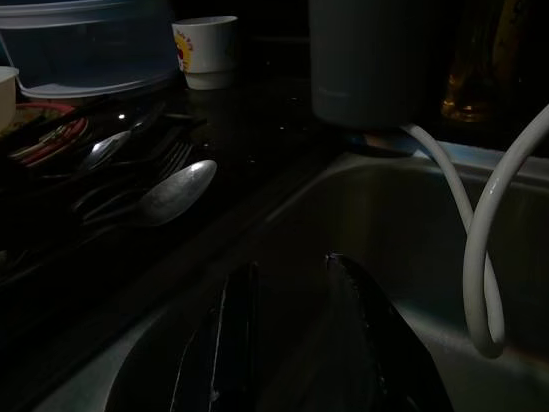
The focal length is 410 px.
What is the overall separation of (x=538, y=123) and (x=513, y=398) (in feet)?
0.863

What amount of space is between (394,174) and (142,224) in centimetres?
23.6

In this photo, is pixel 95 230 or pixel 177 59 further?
pixel 177 59

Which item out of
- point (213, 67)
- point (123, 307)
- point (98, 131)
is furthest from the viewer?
point (213, 67)

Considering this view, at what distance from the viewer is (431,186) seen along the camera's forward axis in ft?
1.190

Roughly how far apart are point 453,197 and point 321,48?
177 millimetres

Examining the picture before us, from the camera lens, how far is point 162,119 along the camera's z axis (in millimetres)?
386

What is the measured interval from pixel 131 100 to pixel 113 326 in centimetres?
36.8

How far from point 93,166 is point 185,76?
0.885 ft

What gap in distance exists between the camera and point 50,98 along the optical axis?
1.686ft

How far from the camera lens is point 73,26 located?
0.476 meters

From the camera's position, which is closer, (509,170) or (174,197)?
(509,170)

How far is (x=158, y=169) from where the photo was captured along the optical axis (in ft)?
0.979

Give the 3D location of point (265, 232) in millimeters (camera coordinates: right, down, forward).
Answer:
(-7, 19, 306)

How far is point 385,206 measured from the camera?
0.382 metres

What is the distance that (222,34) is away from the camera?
491 mm

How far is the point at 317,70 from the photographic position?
0.381 meters

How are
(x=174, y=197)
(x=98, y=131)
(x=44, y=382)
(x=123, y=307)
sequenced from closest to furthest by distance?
1. (x=44, y=382)
2. (x=123, y=307)
3. (x=174, y=197)
4. (x=98, y=131)

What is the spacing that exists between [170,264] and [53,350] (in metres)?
0.078

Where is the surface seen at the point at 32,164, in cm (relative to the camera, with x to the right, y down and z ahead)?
(-18.8, -3.3, 30.4)

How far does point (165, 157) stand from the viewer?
0.310 meters

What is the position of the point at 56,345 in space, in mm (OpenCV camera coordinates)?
(-106, 68, 190)
